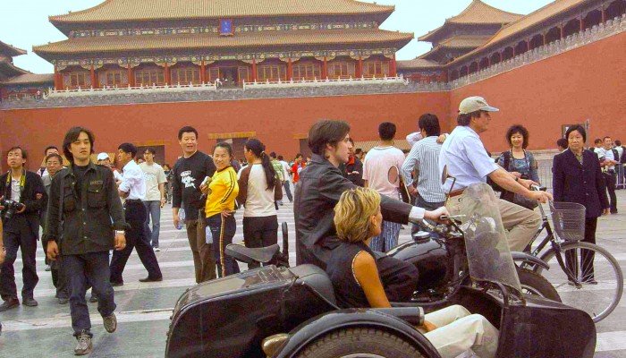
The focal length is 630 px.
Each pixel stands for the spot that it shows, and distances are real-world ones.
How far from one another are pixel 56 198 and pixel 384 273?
238 centimetres

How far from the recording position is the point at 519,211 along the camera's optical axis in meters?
3.93

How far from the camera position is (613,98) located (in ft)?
61.4

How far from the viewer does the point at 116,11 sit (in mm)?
32656

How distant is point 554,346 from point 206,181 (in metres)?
3.29

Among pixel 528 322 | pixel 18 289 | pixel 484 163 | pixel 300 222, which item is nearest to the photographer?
pixel 528 322

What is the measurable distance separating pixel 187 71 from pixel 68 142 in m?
29.3

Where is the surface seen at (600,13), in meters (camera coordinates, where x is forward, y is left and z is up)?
(21.27, -9.68, 5.56)

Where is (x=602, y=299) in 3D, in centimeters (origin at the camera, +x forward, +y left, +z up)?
(398, -183, -76)

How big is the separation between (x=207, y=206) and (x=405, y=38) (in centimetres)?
2860

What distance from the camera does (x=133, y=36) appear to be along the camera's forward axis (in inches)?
1275

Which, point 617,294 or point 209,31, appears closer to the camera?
point 617,294

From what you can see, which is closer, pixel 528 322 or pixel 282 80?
pixel 528 322

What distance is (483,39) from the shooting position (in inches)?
1299

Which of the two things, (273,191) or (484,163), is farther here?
(273,191)

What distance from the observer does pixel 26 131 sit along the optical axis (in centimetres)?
3025

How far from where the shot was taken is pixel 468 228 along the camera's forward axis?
2.83 m

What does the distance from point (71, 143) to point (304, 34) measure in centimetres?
2955

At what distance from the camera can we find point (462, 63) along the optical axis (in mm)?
31531

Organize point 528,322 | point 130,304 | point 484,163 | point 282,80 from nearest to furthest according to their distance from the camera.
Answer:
point 528,322 → point 484,163 → point 130,304 → point 282,80

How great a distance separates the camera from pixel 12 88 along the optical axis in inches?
1294

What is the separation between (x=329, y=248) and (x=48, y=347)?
7.47 ft

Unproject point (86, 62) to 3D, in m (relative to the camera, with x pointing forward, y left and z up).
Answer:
(31.83, 11.42, 5.88)
